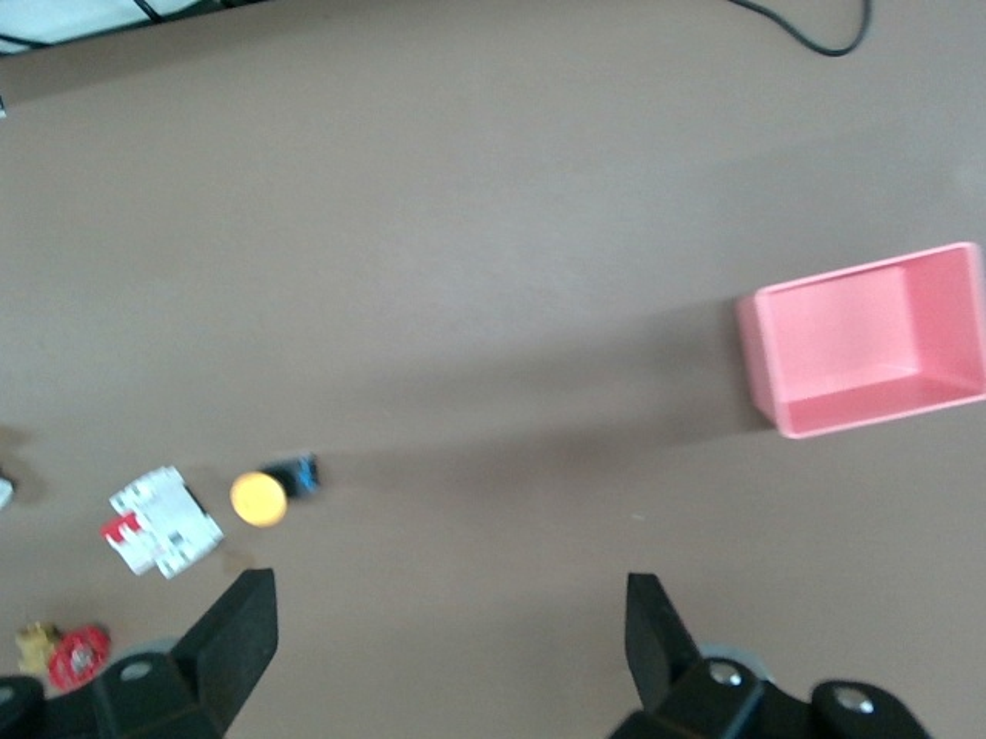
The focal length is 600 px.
How far away along the pointing direction is the pink bin at (874, 342) from the gripper fingertips in millimeters? -> 315mm.
on the wrist cam picture how far up or down is the pink bin at (874, 342) from where the fingers aim
Use millimeters. -> Up by 47mm.
How far forward must the end effector still travel before its fingertips draw even with the yellow button at (258, 496) in millimeters? -> 273mm.
